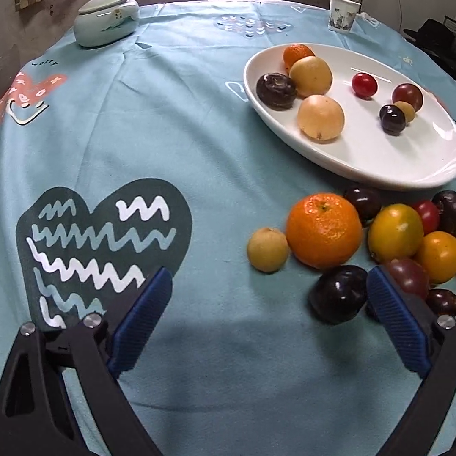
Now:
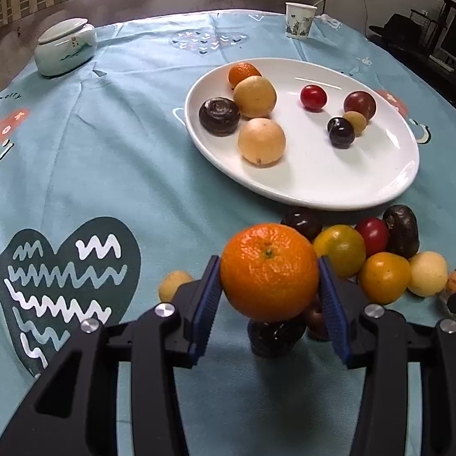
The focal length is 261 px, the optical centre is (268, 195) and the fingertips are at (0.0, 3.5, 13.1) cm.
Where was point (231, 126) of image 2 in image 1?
[289, 101]
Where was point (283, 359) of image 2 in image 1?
[342, 329]
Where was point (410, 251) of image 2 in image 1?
out of view
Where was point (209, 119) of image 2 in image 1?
[267, 92]
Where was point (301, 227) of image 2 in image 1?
[360, 203]
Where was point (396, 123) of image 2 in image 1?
[442, 117]
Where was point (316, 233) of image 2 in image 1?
[374, 211]
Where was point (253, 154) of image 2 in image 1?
[313, 128]
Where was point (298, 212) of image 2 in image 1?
[357, 188]
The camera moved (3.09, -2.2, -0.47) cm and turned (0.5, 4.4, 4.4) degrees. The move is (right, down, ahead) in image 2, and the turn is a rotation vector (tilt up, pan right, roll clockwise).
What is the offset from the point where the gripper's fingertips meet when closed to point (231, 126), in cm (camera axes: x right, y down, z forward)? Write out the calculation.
Same point in image 1: (289, 101)
Lens distortion: too large to triangulate
Estimated depth ≈ 24.7 cm
Right of the camera ≈ -3.7 cm
Down from the camera ≈ -6.7 cm
Offset = (right, down, depth) - fingertips = (-3.7, -6.7, 24.7) - (0.0, 3.5, 13.1) = (-3.7, -10.2, 11.6) cm
Between the fingers? no
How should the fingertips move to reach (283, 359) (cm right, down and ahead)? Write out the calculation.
Same point in image 1: (342, 329)
Lens distortion: too large to triangulate
Estimated depth ≈ 14.0 cm
Right of the camera ≈ 1.0 cm
Down from the camera ≈ 10.4 cm
Offset = (right, down, depth) - fingertips = (1.0, 10.4, 14.0) - (0.0, 3.5, 13.1) = (1.0, 6.9, 0.9) cm
Between the fingers? no
